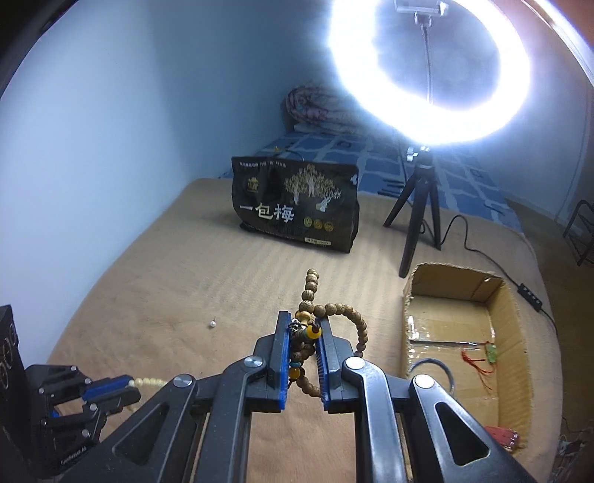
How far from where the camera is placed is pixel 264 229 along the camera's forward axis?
1.406 ft

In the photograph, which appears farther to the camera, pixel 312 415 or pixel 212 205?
pixel 212 205

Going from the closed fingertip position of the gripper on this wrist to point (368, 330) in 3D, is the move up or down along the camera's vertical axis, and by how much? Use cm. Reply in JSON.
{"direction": "down", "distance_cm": 6.0}

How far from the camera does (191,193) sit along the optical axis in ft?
1.936

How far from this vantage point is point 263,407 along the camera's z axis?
62mm

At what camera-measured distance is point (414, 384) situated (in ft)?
0.198

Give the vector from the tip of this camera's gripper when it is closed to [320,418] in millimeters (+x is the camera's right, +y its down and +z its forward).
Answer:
(22, 142, 79)

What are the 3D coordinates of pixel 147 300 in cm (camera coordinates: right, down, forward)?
(-27.3, 7.5, 34.2)

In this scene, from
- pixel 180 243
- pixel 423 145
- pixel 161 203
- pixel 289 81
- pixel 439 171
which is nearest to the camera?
pixel 423 145

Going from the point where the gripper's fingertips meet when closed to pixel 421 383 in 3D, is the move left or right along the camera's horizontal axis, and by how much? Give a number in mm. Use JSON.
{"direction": "right", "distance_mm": 40}

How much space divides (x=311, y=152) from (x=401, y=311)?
2.308 feet

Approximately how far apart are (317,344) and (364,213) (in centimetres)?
42.4

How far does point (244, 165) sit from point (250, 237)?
0.141 metres

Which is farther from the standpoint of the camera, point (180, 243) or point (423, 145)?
point (180, 243)

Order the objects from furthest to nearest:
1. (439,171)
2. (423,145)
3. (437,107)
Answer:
(439,171) > (423,145) > (437,107)

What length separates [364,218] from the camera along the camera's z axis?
1.513ft

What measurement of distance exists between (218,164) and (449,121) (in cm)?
71.2

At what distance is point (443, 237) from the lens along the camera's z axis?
15.83 inches

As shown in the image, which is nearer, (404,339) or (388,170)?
(404,339)

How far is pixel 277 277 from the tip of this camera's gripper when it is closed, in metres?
0.238

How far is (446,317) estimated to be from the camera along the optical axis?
0.271 meters

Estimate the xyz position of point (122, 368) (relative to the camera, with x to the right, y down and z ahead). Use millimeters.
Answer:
(-278, 174, 248)

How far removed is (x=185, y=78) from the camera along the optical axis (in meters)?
0.442

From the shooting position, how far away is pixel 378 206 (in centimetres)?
49.0

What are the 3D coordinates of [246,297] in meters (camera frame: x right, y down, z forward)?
(-0.081, 0.059, 0.339)

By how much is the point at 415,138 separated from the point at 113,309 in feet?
1.922

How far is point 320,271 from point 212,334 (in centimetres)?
19.4
